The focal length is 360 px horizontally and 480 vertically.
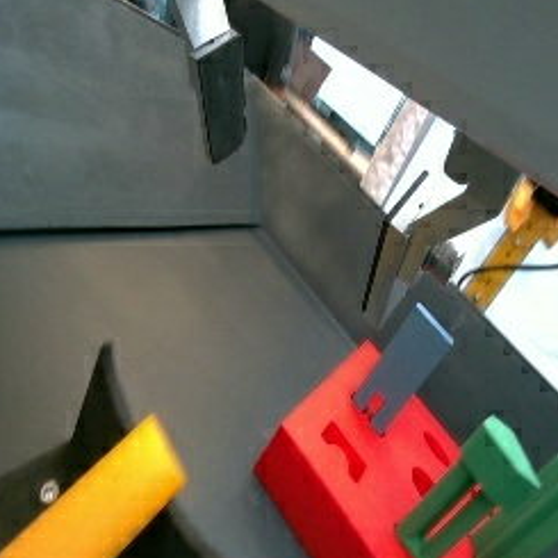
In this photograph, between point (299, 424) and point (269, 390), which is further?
point (269, 390)

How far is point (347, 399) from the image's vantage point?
0.361 meters

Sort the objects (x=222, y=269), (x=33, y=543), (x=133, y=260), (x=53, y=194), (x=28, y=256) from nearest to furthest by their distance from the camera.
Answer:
(x=33, y=543), (x=28, y=256), (x=53, y=194), (x=133, y=260), (x=222, y=269)

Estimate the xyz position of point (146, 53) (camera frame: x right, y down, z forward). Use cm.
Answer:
(-16.8, -21.6, 45.0)

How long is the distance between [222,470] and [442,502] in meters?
0.170

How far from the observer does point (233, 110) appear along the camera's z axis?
0.158m

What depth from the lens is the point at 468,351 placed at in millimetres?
506

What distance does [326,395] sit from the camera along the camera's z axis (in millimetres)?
345

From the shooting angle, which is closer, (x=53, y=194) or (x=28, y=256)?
(x=28, y=256)

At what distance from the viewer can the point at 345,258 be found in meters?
0.577

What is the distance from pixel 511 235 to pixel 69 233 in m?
0.579

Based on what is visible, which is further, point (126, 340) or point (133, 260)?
point (133, 260)

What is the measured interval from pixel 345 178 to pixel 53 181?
412 mm

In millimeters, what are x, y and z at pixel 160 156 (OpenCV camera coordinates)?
(-152, -118, 455)

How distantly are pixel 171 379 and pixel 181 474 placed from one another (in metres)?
0.148

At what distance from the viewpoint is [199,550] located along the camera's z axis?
0.176 meters

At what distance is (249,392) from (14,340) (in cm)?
20.3

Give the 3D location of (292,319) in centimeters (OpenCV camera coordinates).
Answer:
(1.9, 4.3, 50.3)

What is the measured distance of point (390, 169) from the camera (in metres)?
0.594

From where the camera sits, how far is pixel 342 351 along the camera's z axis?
52.8 cm

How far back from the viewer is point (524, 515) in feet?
0.968

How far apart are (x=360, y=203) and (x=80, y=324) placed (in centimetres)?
42.4

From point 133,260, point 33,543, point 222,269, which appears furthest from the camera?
point 222,269
